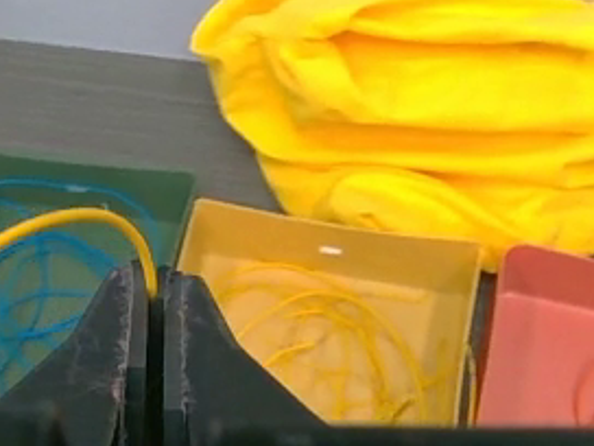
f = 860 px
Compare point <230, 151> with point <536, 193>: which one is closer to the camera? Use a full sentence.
In the depth comparison of point <230, 151> and point <536, 193>, the closer one is point <536, 193>.
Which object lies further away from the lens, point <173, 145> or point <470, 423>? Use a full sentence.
Of the two, point <173, 145> and point <470, 423>, the farther is point <173, 145>.
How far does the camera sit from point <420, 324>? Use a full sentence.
Relative to the camera, point <420, 324> sits at a depth of 58.2 cm.
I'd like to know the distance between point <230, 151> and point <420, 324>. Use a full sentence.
Taking depth into account, point <230, 151> and point <420, 324> are 19.7 cm apart.
